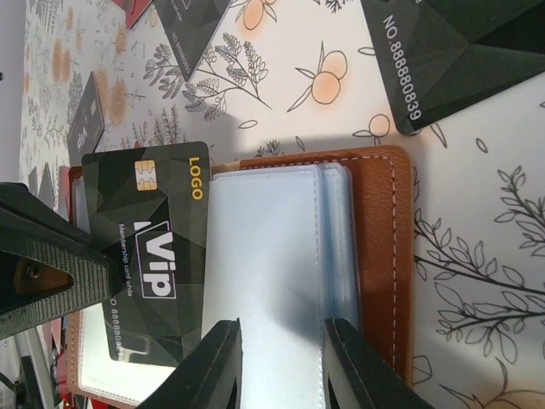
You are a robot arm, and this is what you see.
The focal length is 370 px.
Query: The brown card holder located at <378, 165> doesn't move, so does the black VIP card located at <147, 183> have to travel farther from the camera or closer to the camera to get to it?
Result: closer
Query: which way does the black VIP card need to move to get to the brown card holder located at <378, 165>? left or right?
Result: right
